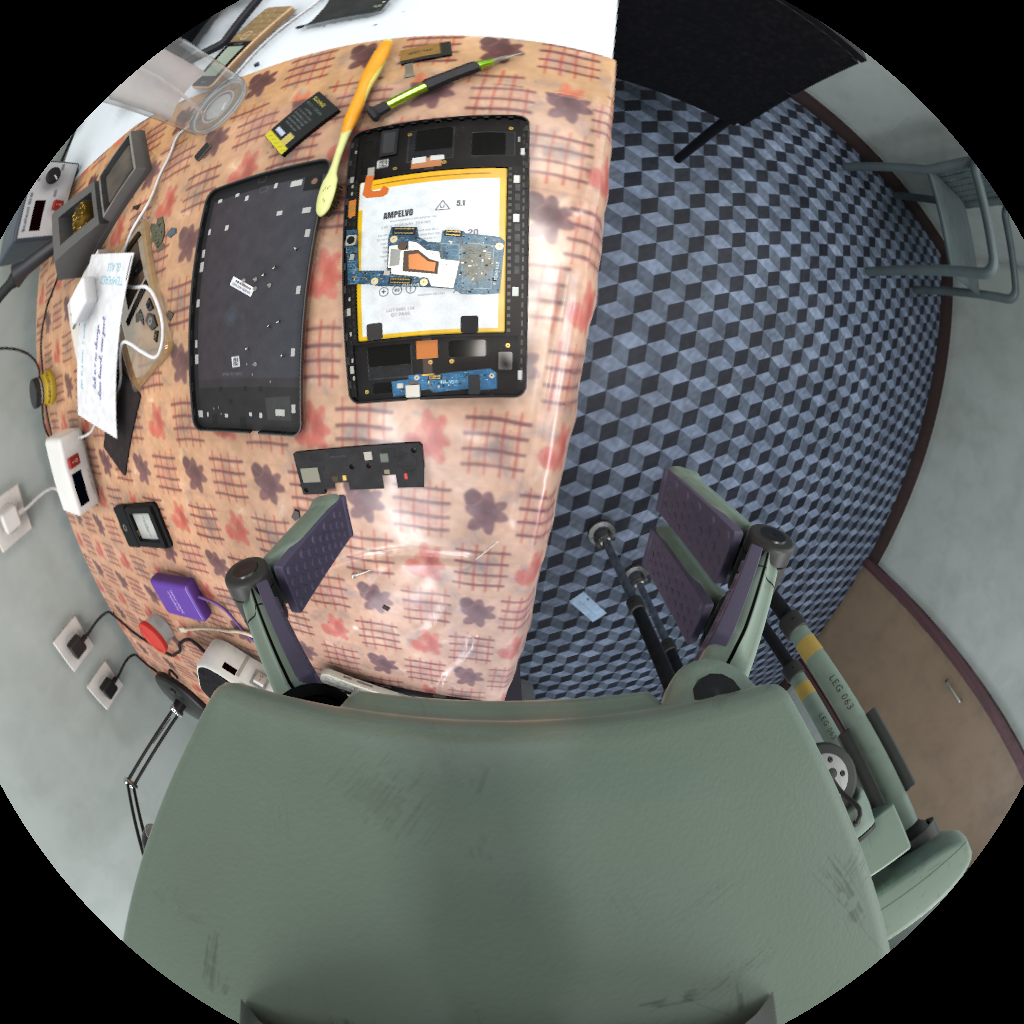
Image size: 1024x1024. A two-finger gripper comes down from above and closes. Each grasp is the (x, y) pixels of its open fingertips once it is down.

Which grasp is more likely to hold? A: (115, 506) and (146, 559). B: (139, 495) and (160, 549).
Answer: B

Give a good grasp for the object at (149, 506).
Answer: [[129, 492], [160, 551]]

